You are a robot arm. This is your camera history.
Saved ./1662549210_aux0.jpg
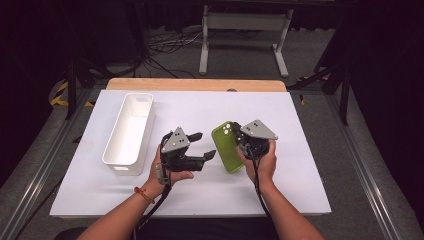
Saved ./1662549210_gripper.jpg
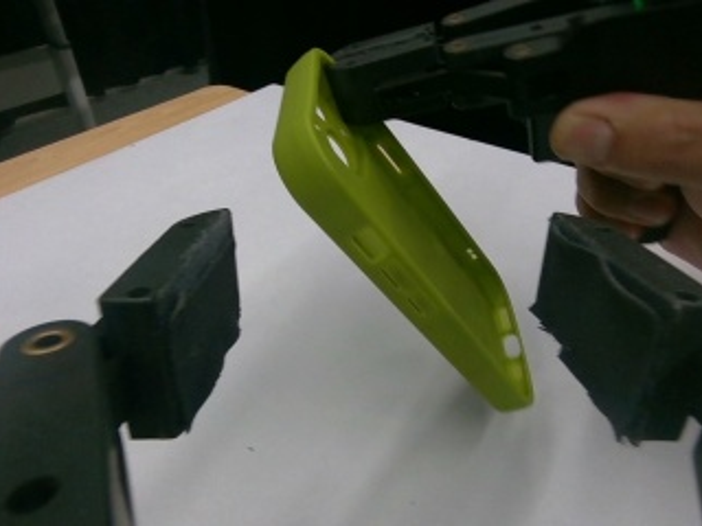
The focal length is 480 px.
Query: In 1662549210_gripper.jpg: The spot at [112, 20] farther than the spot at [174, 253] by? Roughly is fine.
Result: 192 cm
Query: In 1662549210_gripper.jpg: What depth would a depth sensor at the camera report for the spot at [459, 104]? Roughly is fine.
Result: 16 cm
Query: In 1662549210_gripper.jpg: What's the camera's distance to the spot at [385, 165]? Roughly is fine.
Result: 19 cm
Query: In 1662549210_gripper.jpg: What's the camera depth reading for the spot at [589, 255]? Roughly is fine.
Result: 9 cm
